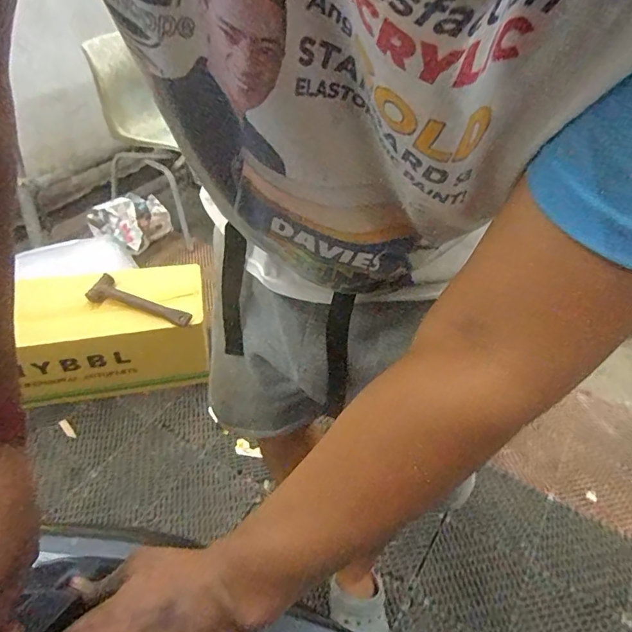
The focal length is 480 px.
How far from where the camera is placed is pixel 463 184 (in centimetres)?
25.5

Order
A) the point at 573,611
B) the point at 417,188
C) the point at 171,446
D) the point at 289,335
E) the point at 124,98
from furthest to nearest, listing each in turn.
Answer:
the point at 124,98
the point at 171,446
the point at 573,611
the point at 289,335
the point at 417,188

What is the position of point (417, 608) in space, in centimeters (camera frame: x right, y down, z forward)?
(21.7, 62.4, 101.6)

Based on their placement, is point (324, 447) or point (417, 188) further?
point (324, 447)

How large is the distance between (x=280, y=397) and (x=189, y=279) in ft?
3.091

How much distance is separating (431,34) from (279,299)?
1.321 feet

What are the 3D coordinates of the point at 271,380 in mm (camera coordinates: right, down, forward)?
(-62, 89, 659)

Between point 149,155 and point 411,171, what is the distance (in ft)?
6.784

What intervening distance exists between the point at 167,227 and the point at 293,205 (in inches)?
74.27

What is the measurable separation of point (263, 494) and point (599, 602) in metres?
0.781

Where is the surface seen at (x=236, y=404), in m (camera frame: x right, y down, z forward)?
(-0.123, 0.137, 0.735)

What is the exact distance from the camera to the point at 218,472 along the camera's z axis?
4.115 feet

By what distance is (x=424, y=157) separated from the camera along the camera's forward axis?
0.773 feet

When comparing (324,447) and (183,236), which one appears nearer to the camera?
(324,447)

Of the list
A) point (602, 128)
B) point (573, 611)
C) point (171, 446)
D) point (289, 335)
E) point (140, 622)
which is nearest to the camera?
point (602, 128)

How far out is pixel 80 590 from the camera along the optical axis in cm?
36.0

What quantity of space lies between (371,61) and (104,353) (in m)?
1.286

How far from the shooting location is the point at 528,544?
1103 millimetres

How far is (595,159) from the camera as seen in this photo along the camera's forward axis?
0.645 ft

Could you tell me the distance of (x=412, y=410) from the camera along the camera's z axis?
0.263m

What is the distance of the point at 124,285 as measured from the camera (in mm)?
1459

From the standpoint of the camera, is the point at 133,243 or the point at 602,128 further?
the point at 133,243

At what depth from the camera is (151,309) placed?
1366 millimetres
